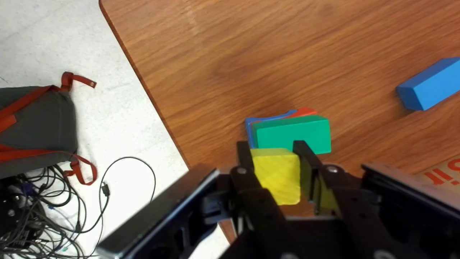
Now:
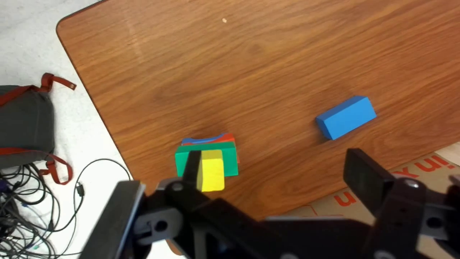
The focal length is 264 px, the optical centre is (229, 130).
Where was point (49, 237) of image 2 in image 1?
[77, 238]
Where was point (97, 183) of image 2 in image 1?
[123, 182]
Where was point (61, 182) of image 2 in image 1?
[86, 182]
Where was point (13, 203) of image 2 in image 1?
[39, 205]
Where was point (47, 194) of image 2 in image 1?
[73, 195]
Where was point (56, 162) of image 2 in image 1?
[81, 163]
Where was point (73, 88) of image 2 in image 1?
[93, 86]
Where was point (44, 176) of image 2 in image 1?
[68, 177]
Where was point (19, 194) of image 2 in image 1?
[45, 196]
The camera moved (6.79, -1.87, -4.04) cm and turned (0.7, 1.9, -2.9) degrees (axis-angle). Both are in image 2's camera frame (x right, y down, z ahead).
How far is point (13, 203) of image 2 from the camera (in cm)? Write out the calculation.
Same point in image 1: (39, 205)
Lens distortion: small
Without the rotation = (39, 205) rotated by (-0.7, -1.9, 2.9) degrees = (21, 200)
Shift in x = 21 - 13 = 8 px, too small to triangulate
Depth ≈ 110.5 cm
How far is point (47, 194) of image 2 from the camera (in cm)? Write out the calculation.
Same point in image 1: (73, 195)
Lens distortion: small
Without the rotation = (73, 195) rotated by (-0.7, -1.9, 2.9) degrees = (57, 191)
Shift in x = 57 - 47 = 10 px
Pixels from centre = 57 - 229 = -172 px
Depth = (focal length · move right - pixels from centre · move ahead) / shift = (264 · 6.79 - (-172) · (-4.04)) / 10 = (1792.56 - 694.88) / 10 = 1097.68 / 10 = 109.8 cm
